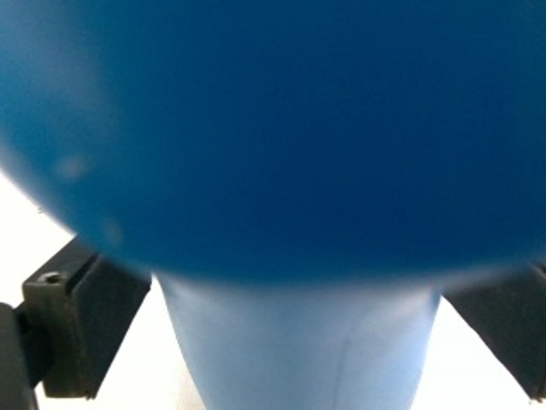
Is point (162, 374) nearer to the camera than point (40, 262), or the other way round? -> point (162, 374)
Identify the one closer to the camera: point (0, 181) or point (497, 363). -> point (497, 363)
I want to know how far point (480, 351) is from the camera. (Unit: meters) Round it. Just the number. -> 0.15
